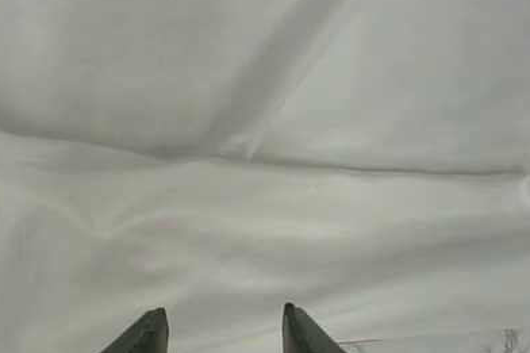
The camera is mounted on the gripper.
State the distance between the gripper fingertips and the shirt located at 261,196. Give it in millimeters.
That's about 148 mm.
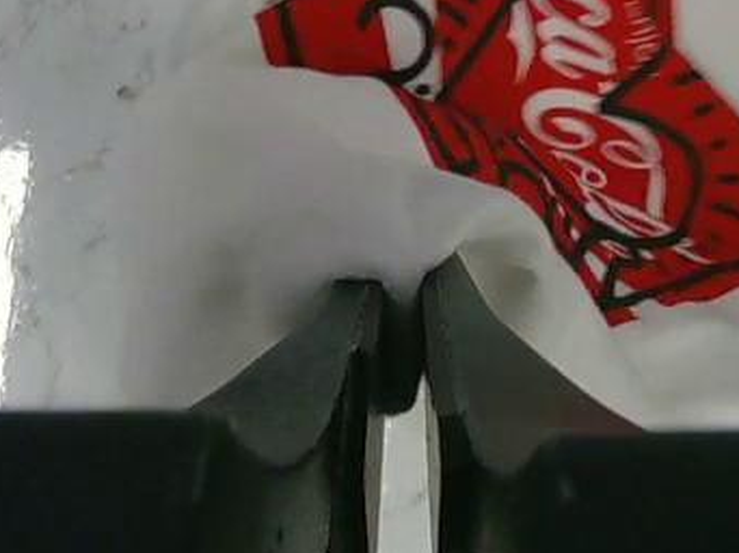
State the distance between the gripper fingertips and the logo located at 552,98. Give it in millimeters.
That's about 299 mm.
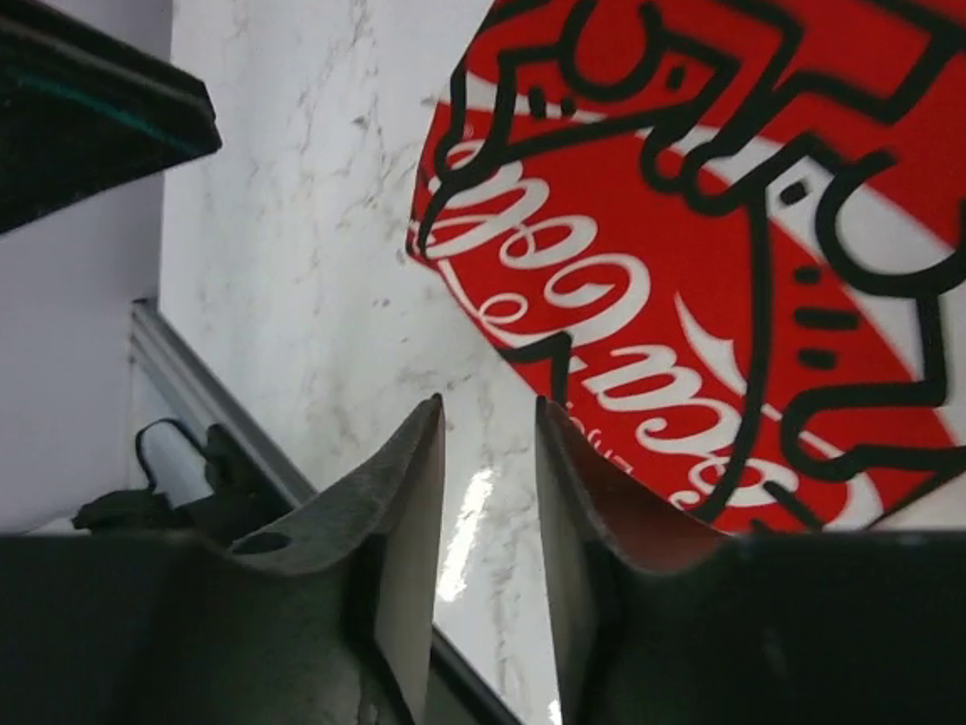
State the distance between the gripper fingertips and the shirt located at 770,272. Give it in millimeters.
That's about 116 mm.
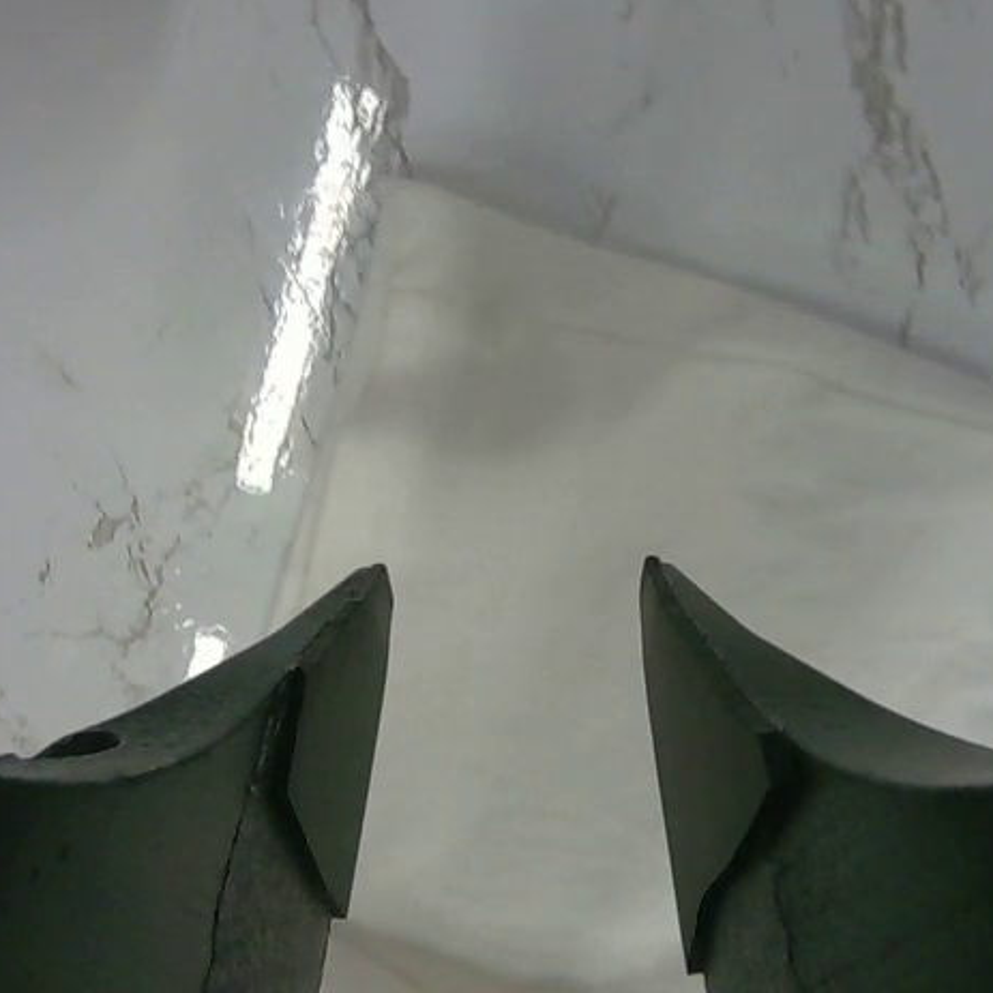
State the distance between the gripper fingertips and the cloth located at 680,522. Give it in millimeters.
That's about 67 mm.
